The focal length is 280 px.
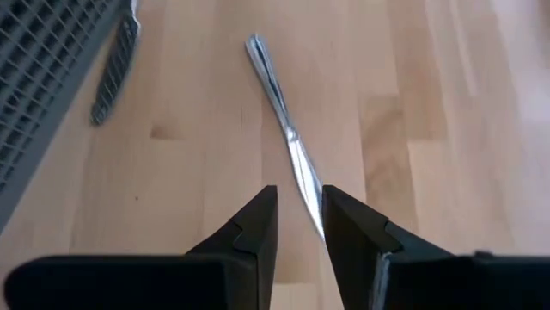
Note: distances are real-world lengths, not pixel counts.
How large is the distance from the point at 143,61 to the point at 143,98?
37 millimetres

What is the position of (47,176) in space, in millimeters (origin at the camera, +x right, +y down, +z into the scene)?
(-175, 18, 214)

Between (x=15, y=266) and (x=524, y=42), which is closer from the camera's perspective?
(x=15, y=266)

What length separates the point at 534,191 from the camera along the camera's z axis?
273mm

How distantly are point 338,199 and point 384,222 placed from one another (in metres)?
0.019

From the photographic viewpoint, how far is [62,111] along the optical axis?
0.735 ft

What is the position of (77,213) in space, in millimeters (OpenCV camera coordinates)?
(-148, 45, 209)

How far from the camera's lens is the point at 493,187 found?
0.880 feet

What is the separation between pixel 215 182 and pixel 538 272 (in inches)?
8.40

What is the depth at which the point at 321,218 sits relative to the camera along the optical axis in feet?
0.770

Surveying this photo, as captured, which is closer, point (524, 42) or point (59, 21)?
point (59, 21)

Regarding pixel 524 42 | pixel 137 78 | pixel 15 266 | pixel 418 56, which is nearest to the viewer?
pixel 15 266

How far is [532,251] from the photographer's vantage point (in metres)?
0.255

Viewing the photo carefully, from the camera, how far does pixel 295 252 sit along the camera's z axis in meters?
0.224

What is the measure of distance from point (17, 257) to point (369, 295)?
0.245 meters

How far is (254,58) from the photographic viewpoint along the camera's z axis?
0.872ft

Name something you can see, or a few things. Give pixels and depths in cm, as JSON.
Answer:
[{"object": "slim shiny silver metal knife", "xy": [284, 112], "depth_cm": 25.6}]

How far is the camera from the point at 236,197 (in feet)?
0.755
